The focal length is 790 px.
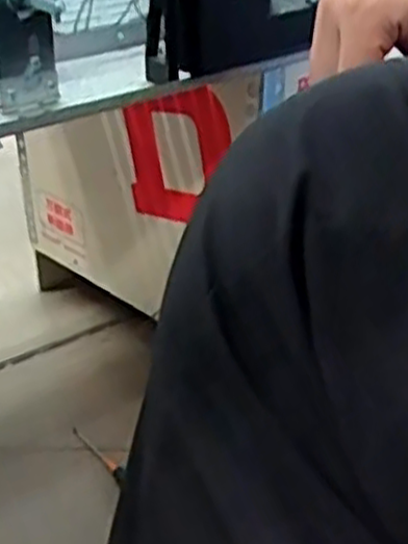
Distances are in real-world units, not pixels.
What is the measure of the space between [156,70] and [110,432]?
477mm

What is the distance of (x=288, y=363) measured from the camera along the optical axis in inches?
8.38

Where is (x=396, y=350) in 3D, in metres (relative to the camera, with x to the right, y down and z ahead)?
(0.049, 0.020, 0.196)

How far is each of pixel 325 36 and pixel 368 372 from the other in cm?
27.5

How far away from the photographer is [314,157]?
214 mm

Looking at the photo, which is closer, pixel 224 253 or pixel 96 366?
pixel 224 253

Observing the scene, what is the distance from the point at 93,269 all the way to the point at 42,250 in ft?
0.41

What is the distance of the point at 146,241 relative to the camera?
945mm

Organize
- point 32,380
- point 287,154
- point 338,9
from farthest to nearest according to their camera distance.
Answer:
point 32,380, point 338,9, point 287,154

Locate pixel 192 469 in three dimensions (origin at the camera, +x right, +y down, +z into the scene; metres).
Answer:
(-0.004, 0.062, 0.245)

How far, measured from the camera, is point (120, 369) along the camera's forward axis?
3.487 ft

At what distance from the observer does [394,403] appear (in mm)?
199

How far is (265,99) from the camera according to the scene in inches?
29.18

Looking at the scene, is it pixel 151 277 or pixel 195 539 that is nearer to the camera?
pixel 195 539

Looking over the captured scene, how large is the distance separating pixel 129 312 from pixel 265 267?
0.94 meters

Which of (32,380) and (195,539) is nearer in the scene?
(195,539)

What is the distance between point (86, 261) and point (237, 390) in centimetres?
84.1

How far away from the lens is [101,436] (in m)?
0.92

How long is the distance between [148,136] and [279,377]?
2.257ft

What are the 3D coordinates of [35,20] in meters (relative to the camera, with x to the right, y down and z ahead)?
(-0.111, -0.168, 0.542)

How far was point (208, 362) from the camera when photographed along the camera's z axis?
0.758 feet

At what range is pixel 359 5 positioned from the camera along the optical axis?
0.39 metres

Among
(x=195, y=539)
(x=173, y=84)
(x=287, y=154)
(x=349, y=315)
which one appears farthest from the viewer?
(x=173, y=84)
